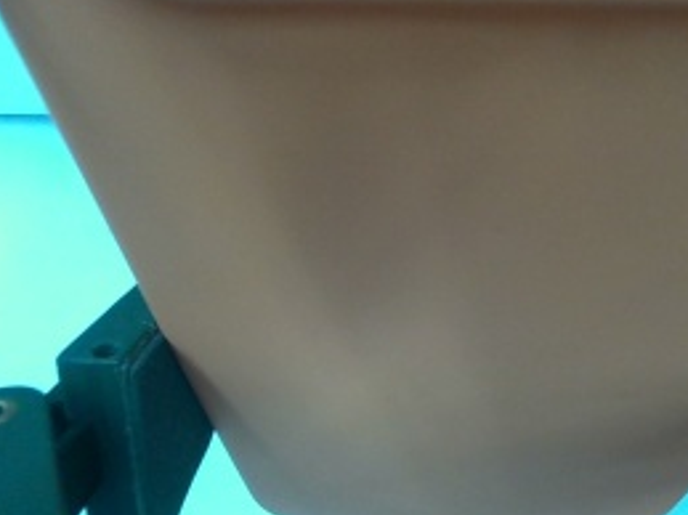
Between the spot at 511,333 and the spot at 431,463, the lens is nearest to the spot at 511,333.
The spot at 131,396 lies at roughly 67 millimetres from the camera.
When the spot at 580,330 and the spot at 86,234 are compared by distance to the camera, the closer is the spot at 580,330.
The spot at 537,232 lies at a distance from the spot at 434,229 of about 9 millimetres.
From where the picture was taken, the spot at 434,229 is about 50 millimetres away.
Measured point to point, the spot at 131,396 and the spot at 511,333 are 42 millimetres apart.
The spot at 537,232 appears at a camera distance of 49 millimetres.
